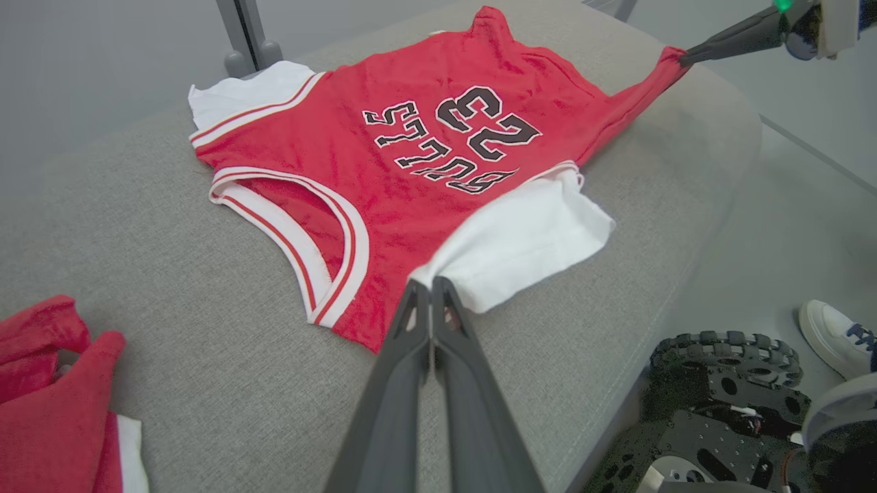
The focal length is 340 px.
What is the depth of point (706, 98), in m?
0.45
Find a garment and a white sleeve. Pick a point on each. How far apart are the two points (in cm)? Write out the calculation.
Garment: pixel (364, 155), depth ~ 29.5 cm
White sleeve: pixel (236, 94), depth ~ 34.4 cm
Gap in the image plane ~ 16.7 cm
Depth gap = 34.4 - 29.5 = 4.9 cm
Distance = sqrt(gap in the image plane**2 + depth gap**2) = sqrt(16.7**2 + 4.9**2) = 17.4 cm
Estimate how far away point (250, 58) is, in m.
0.62
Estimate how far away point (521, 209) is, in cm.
15.8
